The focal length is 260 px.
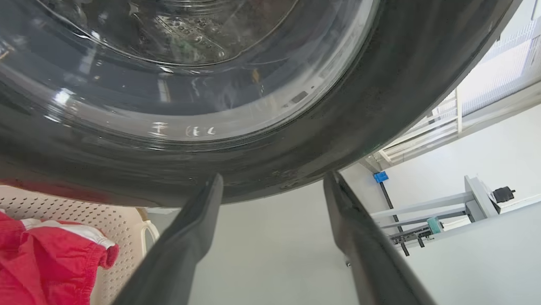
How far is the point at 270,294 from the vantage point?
0.752 metres

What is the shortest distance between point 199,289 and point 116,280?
0.245 m

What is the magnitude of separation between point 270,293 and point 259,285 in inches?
1.70

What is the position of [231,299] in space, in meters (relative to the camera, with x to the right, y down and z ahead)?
(-0.096, 0.367, 0.660)

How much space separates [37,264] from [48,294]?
0.124 feet

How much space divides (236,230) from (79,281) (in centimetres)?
46.4

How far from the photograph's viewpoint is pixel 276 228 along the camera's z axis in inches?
36.29

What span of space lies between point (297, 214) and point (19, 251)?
87.9 centimetres

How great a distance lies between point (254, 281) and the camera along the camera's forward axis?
73.3 cm

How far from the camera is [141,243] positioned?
1.351ft

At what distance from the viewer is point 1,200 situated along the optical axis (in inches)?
12.40

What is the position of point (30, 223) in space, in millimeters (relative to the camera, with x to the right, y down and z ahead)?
(-341, 100, 365)

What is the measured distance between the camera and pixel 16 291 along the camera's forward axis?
280 mm

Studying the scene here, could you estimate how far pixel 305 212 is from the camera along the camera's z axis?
3.652 ft

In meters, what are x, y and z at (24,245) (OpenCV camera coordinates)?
(-0.291, 0.110, 0.303)

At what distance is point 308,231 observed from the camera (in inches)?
41.66

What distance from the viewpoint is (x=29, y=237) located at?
1.018 feet
